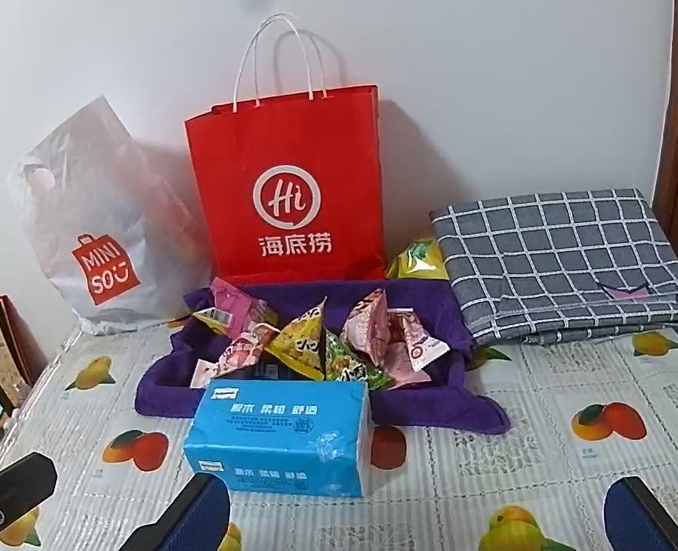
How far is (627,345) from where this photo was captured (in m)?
0.472

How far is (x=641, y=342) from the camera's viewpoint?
18.62 inches

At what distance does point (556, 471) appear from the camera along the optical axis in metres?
0.340

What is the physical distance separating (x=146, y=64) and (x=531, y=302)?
620 mm

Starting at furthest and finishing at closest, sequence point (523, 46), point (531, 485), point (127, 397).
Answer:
1. point (523, 46)
2. point (127, 397)
3. point (531, 485)

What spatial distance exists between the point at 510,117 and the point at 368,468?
1.663 feet

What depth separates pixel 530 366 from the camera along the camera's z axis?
46.5cm

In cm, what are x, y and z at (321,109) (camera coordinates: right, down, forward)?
(-2.5, -19.1, 50.5)

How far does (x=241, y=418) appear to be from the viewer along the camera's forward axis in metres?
0.371

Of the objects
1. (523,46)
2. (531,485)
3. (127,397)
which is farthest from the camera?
(523,46)

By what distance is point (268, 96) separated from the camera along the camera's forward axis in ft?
1.989

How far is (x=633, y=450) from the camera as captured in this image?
0.339 m

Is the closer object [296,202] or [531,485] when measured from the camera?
[531,485]

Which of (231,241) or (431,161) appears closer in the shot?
(231,241)

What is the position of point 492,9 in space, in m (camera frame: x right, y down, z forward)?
(0.186, -0.370, 0.521)

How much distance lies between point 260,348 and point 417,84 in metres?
0.403

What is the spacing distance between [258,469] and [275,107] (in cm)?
38.5

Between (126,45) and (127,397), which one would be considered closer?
(127,397)

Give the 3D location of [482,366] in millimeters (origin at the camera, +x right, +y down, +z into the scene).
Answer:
(155, 98, 471)

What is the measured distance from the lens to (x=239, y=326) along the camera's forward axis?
0.520 meters

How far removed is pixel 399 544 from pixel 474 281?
329 millimetres

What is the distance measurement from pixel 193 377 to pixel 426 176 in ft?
1.376

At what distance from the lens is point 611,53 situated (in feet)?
1.740
